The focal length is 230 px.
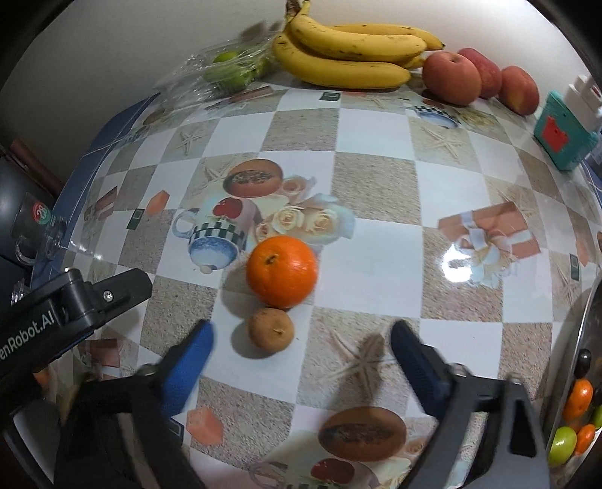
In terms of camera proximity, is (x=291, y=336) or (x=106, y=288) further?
(x=291, y=336)

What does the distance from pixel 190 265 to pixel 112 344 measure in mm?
118

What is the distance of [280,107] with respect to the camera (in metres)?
0.208

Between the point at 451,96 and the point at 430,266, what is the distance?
0.205 m

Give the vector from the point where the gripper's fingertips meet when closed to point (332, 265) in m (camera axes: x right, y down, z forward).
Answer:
(0.020, -0.032, 0.014)

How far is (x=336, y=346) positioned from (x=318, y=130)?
0.577ft

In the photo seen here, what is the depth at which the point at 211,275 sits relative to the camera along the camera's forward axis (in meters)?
0.156

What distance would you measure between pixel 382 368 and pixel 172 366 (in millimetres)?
109

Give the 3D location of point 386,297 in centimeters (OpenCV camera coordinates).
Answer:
(5.2, 2.3, 13.0)

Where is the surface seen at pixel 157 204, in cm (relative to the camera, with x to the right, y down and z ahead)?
(-14.2, -5.4, 19.4)

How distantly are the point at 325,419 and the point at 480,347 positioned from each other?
0.352 ft

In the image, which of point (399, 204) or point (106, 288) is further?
point (399, 204)

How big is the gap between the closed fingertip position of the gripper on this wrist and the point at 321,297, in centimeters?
1.9

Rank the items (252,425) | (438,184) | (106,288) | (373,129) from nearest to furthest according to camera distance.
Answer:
1. (106,288)
2. (252,425)
3. (438,184)
4. (373,129)

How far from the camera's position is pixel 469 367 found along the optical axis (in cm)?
10.3

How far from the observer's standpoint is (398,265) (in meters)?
0.135

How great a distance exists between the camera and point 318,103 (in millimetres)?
200

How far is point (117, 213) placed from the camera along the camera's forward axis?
0.681ft

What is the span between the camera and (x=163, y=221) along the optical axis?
0.183 m

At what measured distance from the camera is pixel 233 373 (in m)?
0.129

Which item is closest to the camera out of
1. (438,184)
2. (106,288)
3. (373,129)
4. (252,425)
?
(106,288)

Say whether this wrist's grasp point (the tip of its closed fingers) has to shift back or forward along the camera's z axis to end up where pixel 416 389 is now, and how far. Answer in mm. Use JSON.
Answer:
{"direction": "back", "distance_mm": 55}

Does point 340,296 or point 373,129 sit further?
point 373,129

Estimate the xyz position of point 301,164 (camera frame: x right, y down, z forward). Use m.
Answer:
(0.002, -0.076, 0.174)

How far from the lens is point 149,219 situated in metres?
0.189

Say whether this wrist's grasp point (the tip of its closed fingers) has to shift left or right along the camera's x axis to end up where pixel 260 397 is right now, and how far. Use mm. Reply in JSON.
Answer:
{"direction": "left", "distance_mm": 25}

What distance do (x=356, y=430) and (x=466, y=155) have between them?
230 millimetres
